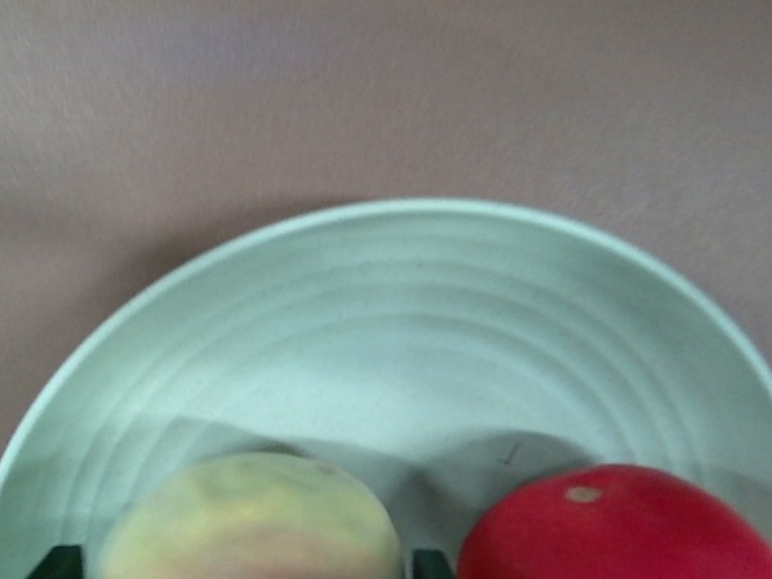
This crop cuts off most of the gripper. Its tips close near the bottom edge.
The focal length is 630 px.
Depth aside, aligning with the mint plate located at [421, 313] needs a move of 0.046 m to the right and 0.065 m up.
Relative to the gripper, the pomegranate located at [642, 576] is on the right.
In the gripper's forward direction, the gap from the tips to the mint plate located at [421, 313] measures 0.016 m.
